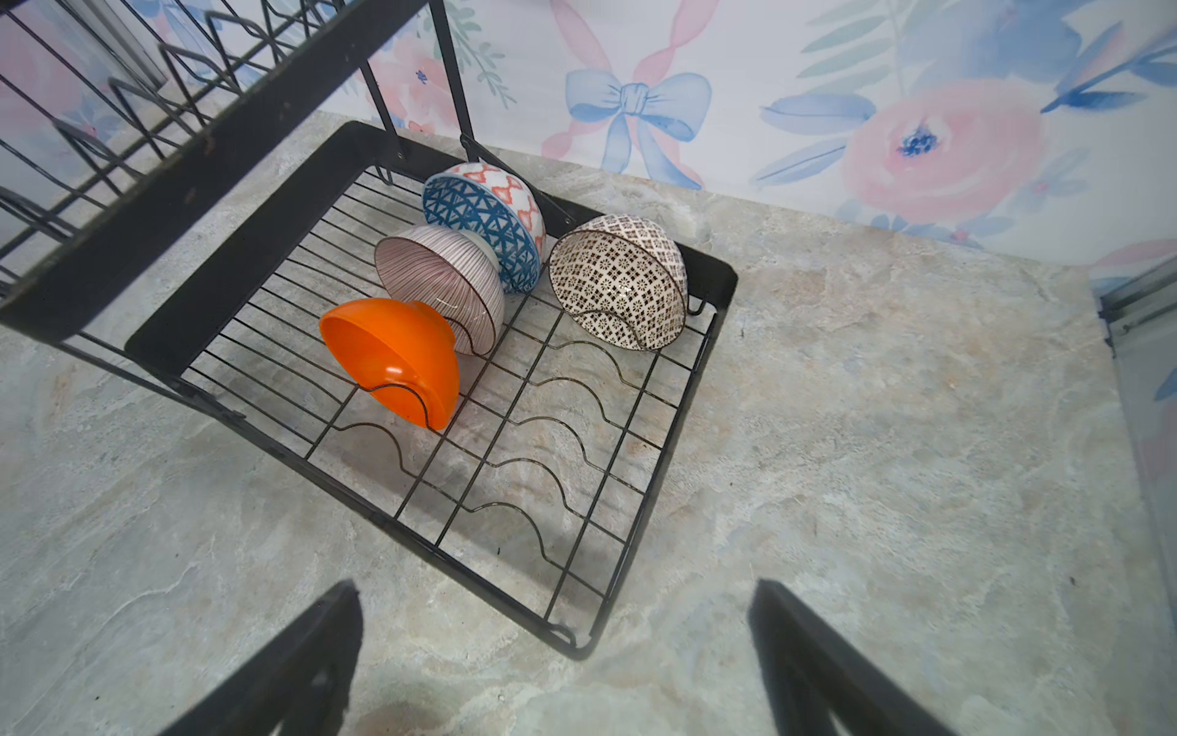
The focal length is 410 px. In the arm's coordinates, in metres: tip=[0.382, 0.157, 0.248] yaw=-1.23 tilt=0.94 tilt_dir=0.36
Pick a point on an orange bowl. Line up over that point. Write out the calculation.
Orange bowl: at (390, 341)
Where the gripper would land: (561, 597)
Gap right in the image ≈ -0.104 m
Gap up in the image ≈ 0.137 m
Image right, in the arm's axes = (cos(yaw), sin(yaw)) = (cos(-1.23), sin(-1.23)) = (0.334, -0.942)
Image up, in the arm's axes = (-sin(yaw), cos(yaw)) = (0.942, 0.334)
Move = gap right × image right + gap up × image up = -0.104 × (0.334, -0.942) + 0.137 × (0.942, 0.334) = (0.094, 0.144) m
Goal = tip + move = (0.382, 0.157) + (0.094, 0.144) = (0.476, 0.301) m
Length of the move = √(0.094² + 0.144²) = 0.172 m
Lined up already (within 0.02 m)? 0.172 ≥ 0.02, so no
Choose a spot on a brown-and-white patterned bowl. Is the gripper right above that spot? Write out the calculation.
Brown-and-white patterned bowl: at (618, 272)
Where the gripper would land: (561, 597)
Gap right in the image ≈ 0.046 m
Gap up in the image ≈ 0.201 m
Image right, in the arm's axes = (cos(yaw), sin(yaw)) = (cos(-1.23), sin(-1.23)) = (0.334, -0.942)
Image up, in the arm's axes = (-sin(yaw), cos(yaw)) = (0.942, 0.334)
Move = gap right × image right + gap up × image up = 0.046 × (0.334, -0.942) + 0.201 × (0.942, 0.334) = (0.205, 0.024) m
Goal = tip + move = (0.382, 0.157) + (0.205, 0.024) = (0.587, 0.181) m
Length of the move = √(0.205² + 0.024²) = 0.206 m
Lined up (within 0.02 m)? 0.206 ≥ 0.02, so no
